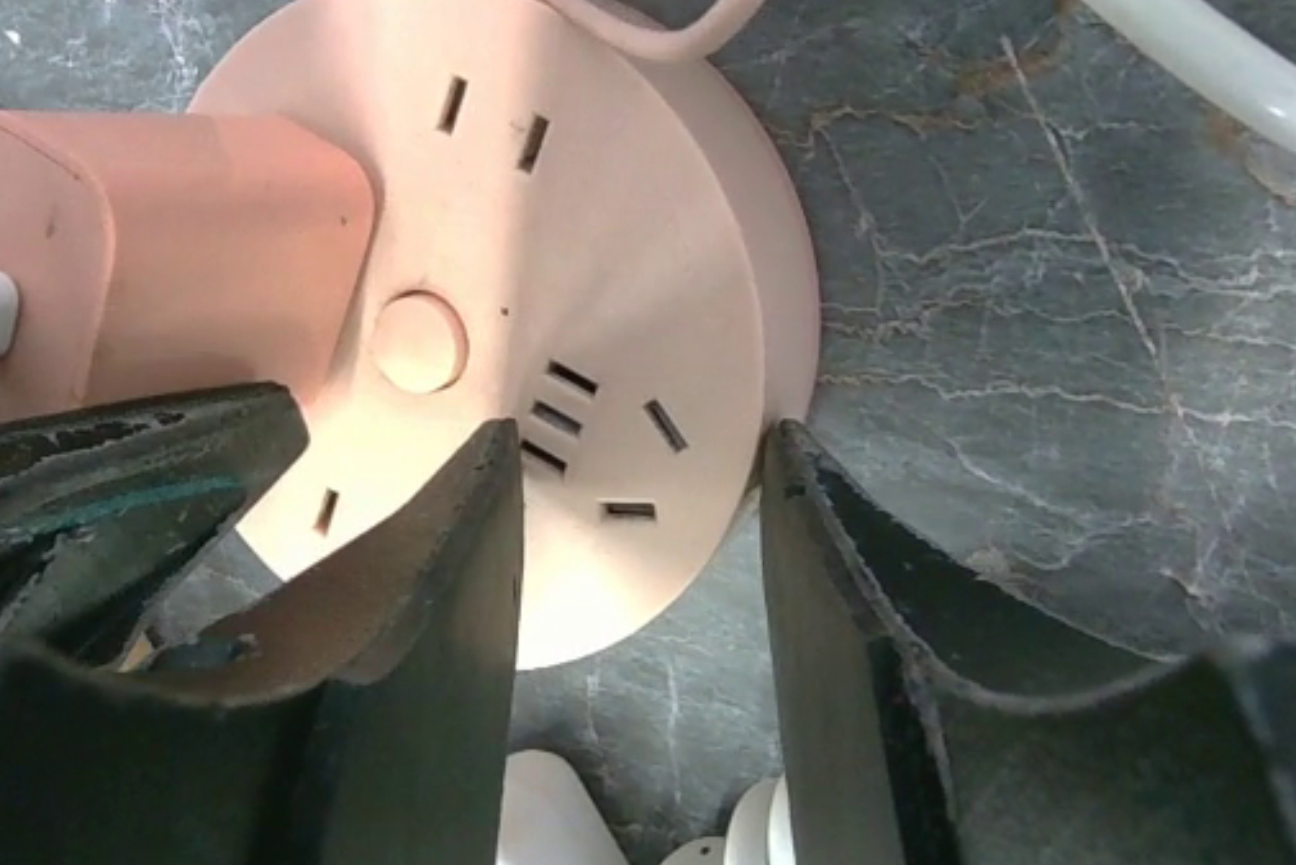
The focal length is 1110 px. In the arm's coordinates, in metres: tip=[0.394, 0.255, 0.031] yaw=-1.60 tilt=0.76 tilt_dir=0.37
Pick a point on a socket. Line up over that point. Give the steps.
Socket: at (591, 293)
Spot straight below the gripper: (644, 441)
Error right in the picture ≈ -0.006 m
Error up in the picture ≈ 0.021 m
Picture right, in the arm's axes = (cos(yaw), sin(yaw)) = (cos(-1.60), sin(-1.60)) = (-0.029, -1.000)
Picture up, in the arm's axes = (-sin(yaw), cos(yaw)) = (1.000, -0.029)
Move = error right × picture right + error up × picture up = -0.006 × (-0.029, -1.000) + 0.021 × (1.000, -0.029) = (0.021, 0.005) m
New position = tip + move = (0.394, 0.255) + (0.021, 0.005) = (0.415, 0.260) m
Distance to move = √(0.021² + 0.005²) = 0.022 m
Lined up before the move (within 0.02 m)? 0.022 ≥ 0.02, so no
